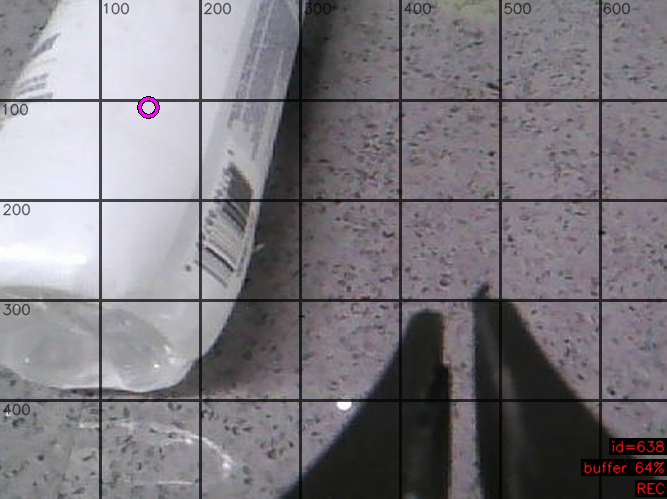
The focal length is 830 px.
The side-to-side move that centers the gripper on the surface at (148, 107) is 8.1 cm to the left.
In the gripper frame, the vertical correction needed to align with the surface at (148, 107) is 0.3 cm up.
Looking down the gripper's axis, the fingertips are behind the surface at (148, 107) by 10.6 cm.
